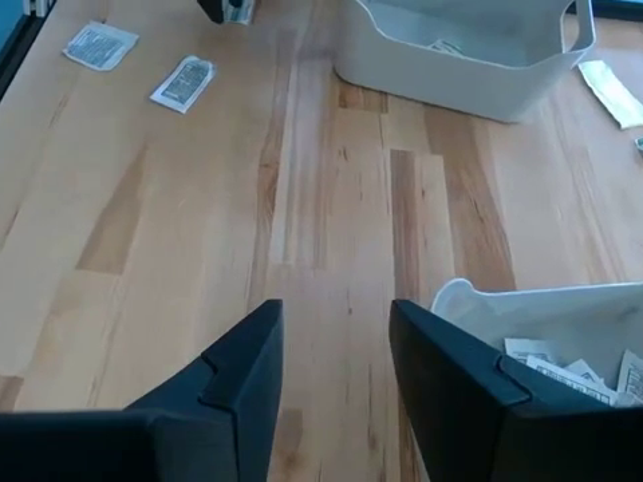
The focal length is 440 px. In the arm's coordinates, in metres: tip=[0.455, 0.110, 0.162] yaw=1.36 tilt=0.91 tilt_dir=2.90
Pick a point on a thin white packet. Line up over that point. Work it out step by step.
Thin white packet: at (178, 91)
Where the gripper would land: (308, 423)
Gap right in the picture ≈ -0.108 m
Gap up in the picture ≈ 0.255 m
Picture right, in the arm's axes = (cos(yaw), sin(yaw)) = (cos(1.36), sin(1.36)) = (0.209, 0.978)
Picture up, in the arm's axes = (-sin(yaw), cos(yaw)) = (-0.978, 0.209)
Move = gap right × picture right + gap up × picture up = -0.108 × (0.209, 0.978) + 0.255 × (-0.978, 0.209) = (-0.272, -0.052) m
Goal = tip + move = (0.455, 0.110) + (-0.272, -0.052) = (0.183, 0.058) m
Length of the move = √((-0.272)² + (-0.052)²) = 0.277 m
Lined up to begin with (within 0.02 m)? 0.277 ≥ 0.02, so no
